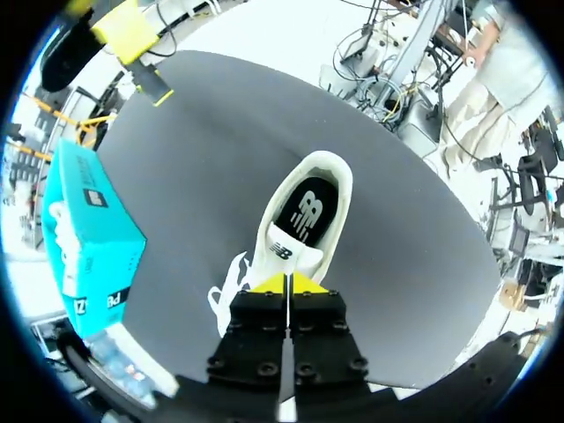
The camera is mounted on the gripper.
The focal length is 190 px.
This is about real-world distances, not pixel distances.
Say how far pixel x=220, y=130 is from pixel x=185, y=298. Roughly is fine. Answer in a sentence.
Pixel x=185, y=298 lies at a distance from pixel x=220, y=130 of about 0.29 m.
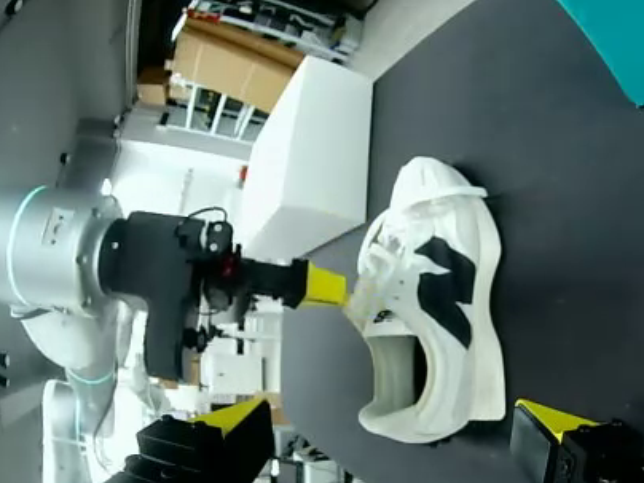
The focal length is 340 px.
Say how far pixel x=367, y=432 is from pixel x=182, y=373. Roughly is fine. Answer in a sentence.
Pixel x=182, y=373 lies at a distance from pixel x=367, y=432 of about 0.33 m.
